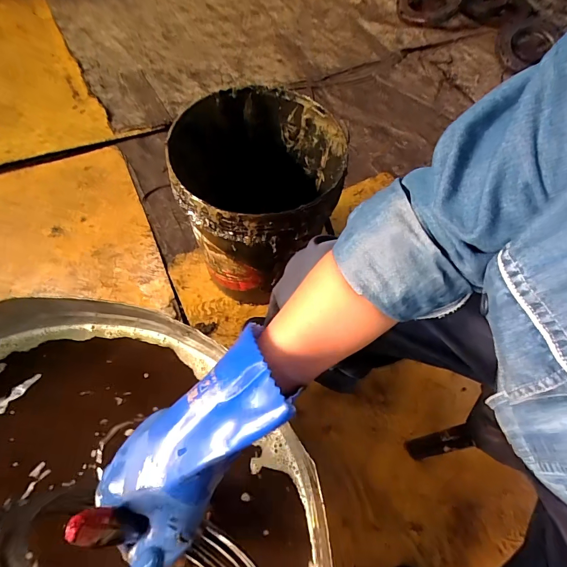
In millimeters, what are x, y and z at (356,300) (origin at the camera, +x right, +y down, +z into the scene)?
(58, 14, 291)

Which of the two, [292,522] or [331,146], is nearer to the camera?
[292,522]

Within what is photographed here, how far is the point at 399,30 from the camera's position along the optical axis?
3.607ft

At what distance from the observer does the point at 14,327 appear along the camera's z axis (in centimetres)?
46.6

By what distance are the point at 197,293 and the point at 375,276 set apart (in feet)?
1.960

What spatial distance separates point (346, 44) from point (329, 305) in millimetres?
1058

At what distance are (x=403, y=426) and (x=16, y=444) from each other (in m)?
0.630

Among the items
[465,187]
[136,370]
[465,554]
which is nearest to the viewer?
[465,187]

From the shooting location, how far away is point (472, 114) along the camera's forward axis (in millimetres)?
248

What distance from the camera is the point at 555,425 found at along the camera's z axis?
0.236 m

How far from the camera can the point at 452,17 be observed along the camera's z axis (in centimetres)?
121.1

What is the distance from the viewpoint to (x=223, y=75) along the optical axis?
3.399ft

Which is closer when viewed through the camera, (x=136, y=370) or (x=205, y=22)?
(x=136, y=370)

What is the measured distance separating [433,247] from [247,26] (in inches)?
42.96

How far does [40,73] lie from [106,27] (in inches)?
11.81

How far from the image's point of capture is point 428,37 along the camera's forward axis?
113.2cm

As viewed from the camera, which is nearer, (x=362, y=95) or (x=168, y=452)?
(x=168, y=452)

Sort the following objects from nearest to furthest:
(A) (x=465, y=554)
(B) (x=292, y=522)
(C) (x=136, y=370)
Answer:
1. (B) (x=292, y=522)
2. (C) (x=136, y=370)
3. (A) (x=465, y=554)

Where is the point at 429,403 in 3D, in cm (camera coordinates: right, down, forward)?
(29.4, 24.2, 74.4)

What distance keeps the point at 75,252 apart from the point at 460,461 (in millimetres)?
946

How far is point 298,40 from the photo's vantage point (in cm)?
105.6

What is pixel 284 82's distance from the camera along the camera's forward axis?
1.034m

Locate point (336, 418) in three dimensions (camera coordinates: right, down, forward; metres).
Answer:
(0.105, 0.271, 0.738)
